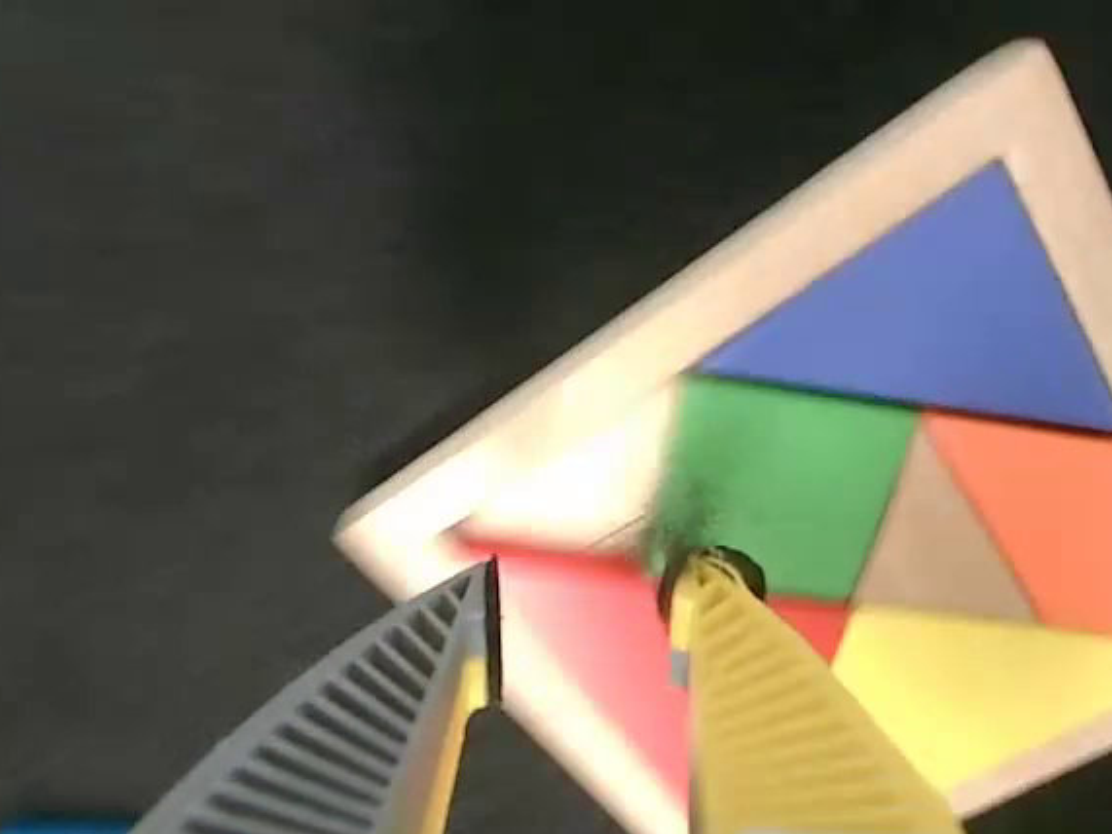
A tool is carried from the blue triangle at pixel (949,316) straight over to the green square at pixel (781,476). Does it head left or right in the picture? Left.
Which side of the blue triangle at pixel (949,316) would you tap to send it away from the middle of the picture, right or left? Left.
